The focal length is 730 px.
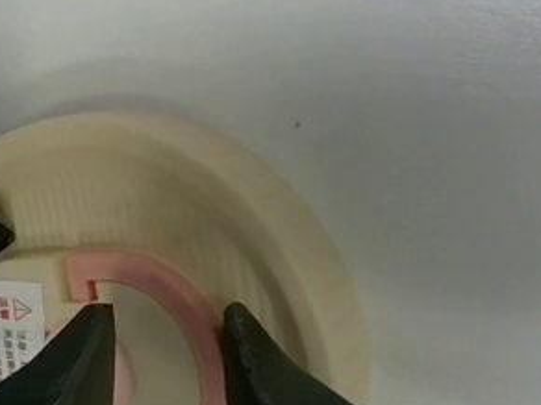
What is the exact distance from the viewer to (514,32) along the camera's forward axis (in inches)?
5.44

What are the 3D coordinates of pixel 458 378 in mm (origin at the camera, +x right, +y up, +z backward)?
(37, -35, -151)

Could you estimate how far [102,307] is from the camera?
12.9cm

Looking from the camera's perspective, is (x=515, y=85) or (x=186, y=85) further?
(x=186, y=85)

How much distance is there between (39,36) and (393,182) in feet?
0.301

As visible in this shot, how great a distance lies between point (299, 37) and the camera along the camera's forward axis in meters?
0.151

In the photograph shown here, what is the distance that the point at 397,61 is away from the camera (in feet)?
0.478

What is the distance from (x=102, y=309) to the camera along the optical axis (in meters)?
0.132

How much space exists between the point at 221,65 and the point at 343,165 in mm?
34

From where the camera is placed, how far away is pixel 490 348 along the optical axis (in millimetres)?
149

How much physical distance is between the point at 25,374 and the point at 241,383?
0.030 metres

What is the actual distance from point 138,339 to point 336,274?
4.5 centimetres

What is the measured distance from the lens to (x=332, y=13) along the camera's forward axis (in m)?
0.149

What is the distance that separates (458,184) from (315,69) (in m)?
0.036

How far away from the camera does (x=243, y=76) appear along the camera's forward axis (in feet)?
0.514

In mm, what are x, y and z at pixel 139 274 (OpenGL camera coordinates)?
(-28, -15, -152)

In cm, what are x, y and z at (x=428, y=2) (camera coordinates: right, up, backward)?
(2.9, 3.7, -14.2)

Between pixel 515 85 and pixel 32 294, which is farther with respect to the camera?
pixel 32 294

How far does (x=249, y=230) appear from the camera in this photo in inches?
5.59

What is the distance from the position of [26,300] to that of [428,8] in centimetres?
10.8
